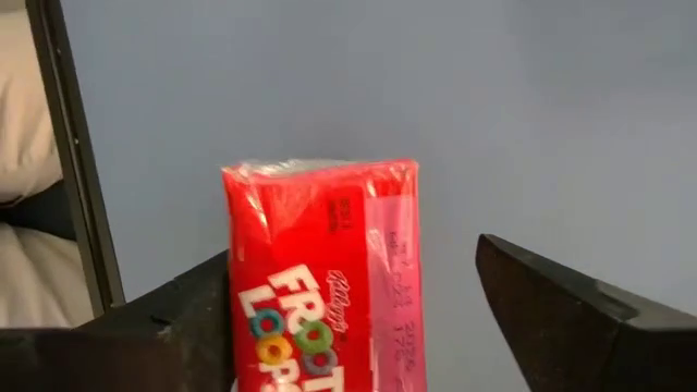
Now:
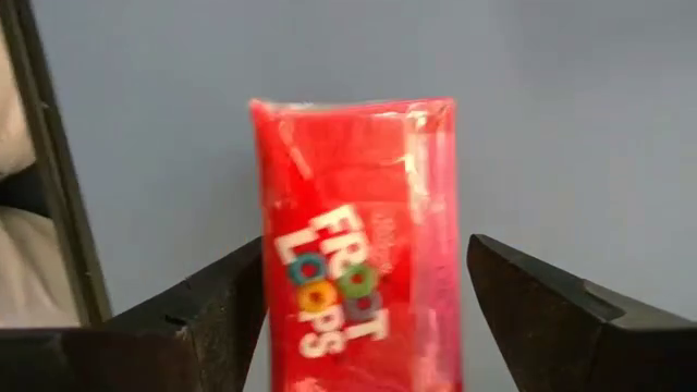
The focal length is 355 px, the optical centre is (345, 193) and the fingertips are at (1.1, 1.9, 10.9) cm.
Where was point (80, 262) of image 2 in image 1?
[106, 293]
